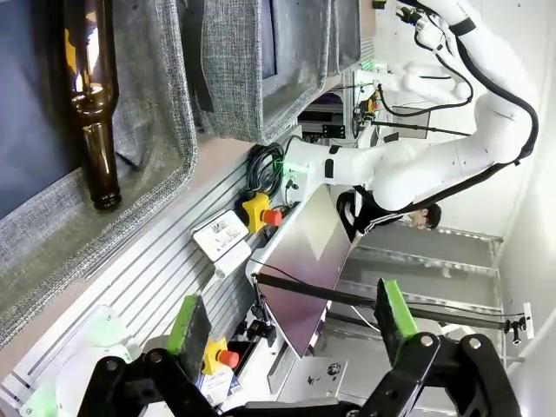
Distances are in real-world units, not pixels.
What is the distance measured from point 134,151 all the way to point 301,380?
1.023 m

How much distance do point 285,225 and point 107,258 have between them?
0.758 m

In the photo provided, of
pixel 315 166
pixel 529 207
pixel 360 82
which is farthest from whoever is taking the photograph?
pixel 529 207

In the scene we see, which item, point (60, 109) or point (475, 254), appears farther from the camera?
point (475, 254)

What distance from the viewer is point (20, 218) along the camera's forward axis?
183mm

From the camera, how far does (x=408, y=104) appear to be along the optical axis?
6.890 feet

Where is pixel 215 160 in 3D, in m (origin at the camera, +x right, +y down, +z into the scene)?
(-0.087, -0.074, 0.429)

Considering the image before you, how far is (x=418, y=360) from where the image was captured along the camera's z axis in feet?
0.263

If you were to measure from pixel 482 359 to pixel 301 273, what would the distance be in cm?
91.6

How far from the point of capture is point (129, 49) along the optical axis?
23.2cm

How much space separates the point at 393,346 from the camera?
0.347ft

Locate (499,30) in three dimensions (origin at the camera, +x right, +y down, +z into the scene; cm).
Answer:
(210.2, -172.7, 208.0)

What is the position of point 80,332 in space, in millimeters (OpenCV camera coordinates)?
(-295, 178, 382)

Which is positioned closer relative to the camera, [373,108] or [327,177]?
[327,177]

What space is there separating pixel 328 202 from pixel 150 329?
2.767 feet

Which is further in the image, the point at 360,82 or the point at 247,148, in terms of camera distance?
the point at 360,82

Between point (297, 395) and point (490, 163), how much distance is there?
94.6 centimetres

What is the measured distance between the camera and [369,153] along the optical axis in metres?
0.862

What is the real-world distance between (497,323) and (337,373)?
0.651 m

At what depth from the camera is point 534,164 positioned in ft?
8.621

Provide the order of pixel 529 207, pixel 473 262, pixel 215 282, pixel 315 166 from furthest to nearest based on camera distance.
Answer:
pixel 473 262
pixel 529 207
pixel 315 166
pixel 215 282

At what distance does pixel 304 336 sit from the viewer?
974 mm

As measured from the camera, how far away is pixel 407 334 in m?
0.097
